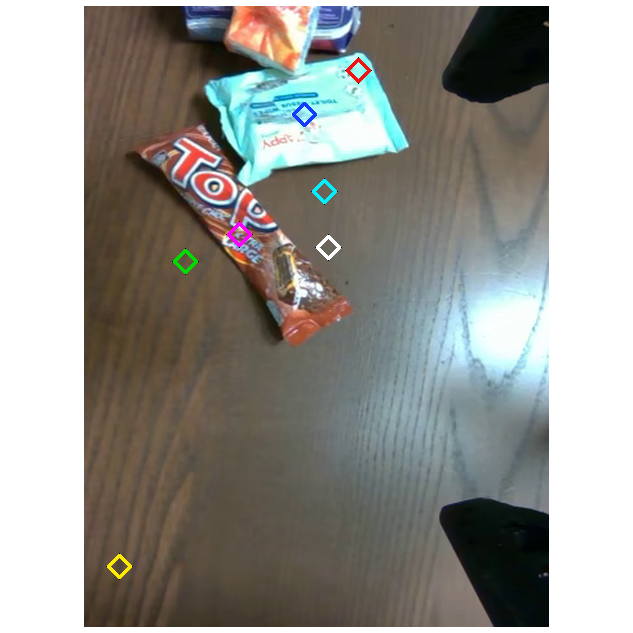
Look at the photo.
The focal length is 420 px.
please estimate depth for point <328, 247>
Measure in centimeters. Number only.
31.2
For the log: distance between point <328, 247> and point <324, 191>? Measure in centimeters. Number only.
4.3
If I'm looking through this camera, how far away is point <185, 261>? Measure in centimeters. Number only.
29.7
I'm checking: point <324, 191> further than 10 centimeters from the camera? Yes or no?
Yes
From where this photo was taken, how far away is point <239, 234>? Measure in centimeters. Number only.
29.0
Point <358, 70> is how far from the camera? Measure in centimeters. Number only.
29.8
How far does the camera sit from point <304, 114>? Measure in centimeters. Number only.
28.1
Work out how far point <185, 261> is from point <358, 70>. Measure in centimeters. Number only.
18.7
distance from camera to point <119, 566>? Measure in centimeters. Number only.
27.9
